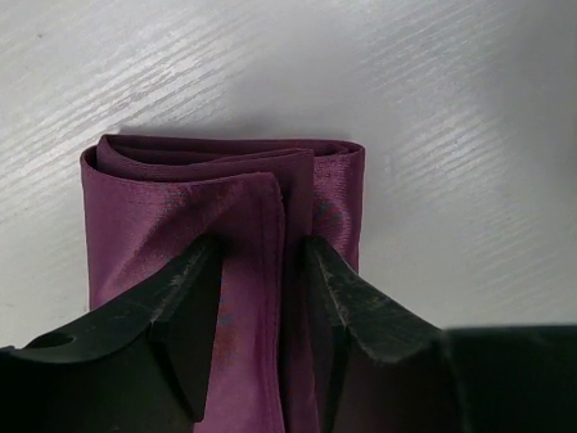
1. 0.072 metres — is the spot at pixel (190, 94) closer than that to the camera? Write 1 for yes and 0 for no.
0
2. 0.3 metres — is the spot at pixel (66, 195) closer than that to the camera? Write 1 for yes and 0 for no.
1
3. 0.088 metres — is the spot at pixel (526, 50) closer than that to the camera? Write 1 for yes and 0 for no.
0
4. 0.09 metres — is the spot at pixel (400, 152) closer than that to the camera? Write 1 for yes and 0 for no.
0
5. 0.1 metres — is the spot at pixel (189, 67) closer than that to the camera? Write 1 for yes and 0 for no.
0
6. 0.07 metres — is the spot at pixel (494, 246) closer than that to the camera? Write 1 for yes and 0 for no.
0
